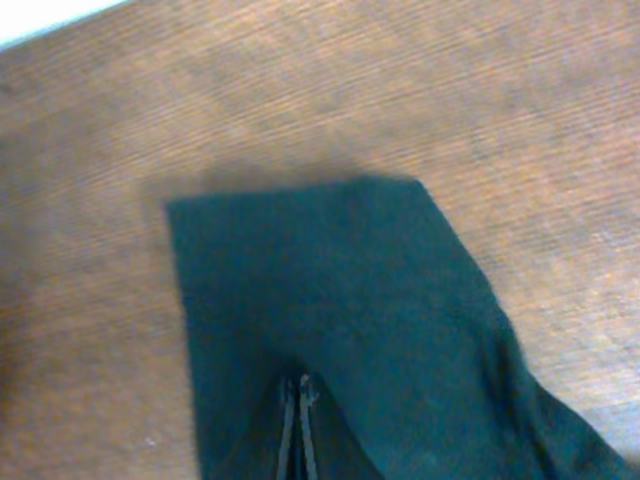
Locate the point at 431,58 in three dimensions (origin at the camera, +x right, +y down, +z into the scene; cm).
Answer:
(3.1, -5.0, 12.1)

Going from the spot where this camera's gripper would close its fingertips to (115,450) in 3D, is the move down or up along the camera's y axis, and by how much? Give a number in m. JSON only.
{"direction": "down", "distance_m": 0.026}

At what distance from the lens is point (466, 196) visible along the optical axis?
11.4cm

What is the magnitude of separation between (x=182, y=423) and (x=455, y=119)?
112mm

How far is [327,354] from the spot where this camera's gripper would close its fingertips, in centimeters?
1.9

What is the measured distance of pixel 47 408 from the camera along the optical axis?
0.410 ft

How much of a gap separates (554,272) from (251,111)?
0.093m

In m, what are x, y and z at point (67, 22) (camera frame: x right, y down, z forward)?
(-0.085, -0.073, 0.141)

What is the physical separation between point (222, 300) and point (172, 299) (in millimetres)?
15

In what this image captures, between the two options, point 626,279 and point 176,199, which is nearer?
point 626,279

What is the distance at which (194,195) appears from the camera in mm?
127

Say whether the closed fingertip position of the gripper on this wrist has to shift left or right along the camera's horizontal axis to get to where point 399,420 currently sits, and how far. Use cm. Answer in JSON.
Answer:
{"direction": "right", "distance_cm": 2.4}

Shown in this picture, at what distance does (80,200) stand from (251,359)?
7.4 centimetres

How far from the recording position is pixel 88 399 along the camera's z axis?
123 mm

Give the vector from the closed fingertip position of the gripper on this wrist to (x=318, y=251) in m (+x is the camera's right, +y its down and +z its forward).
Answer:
(0.004, -0.031, 0.021)

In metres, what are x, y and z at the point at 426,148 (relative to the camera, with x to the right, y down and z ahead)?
(0.028, -0.025, 0.118)

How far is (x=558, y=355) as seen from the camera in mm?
106

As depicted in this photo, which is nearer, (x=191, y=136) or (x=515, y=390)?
(x=515, y=390)

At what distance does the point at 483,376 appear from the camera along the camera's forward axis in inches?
4.13

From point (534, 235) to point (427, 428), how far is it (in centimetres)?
5.5

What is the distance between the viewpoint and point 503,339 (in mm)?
106

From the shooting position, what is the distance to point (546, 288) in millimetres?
109

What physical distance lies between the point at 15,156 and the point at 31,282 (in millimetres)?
43

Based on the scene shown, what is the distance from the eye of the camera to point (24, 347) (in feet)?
0.423
